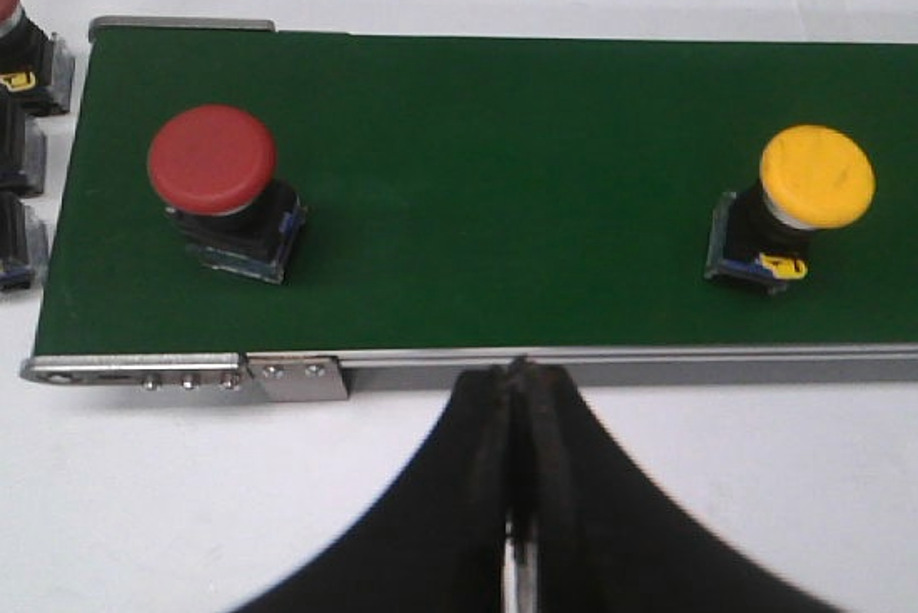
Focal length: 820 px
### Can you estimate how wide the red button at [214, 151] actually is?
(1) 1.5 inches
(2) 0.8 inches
1

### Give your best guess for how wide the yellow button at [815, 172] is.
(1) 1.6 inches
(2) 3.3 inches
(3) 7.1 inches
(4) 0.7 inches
1

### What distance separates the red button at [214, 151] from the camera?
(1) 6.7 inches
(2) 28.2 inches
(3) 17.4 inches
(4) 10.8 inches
4

